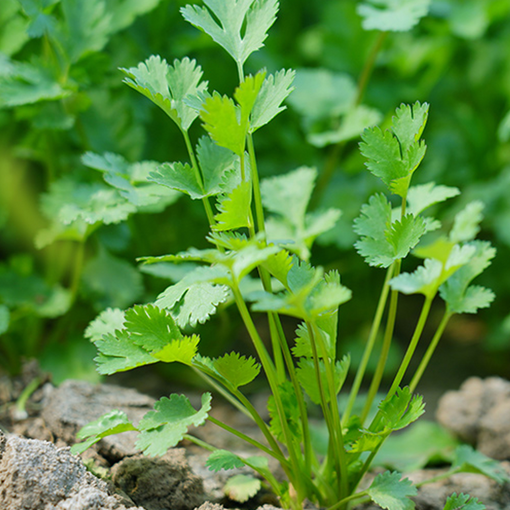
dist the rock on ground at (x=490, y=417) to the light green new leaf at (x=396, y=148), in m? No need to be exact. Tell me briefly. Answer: Best guess: 0.15 m.
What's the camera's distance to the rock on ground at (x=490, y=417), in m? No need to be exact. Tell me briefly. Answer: Roughly 0.38 m from the viewpoint.
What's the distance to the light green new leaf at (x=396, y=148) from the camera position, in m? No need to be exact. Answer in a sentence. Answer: I'd say 0.29 m.
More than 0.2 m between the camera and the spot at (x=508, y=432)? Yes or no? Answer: Yes
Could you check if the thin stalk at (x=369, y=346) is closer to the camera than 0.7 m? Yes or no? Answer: Yes
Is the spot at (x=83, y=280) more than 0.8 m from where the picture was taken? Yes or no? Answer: No
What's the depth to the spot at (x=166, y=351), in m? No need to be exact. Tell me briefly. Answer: About 0.27 m from the camera.
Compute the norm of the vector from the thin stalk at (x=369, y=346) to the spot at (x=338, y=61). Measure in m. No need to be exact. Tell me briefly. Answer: About 0.20 m, straight-line.
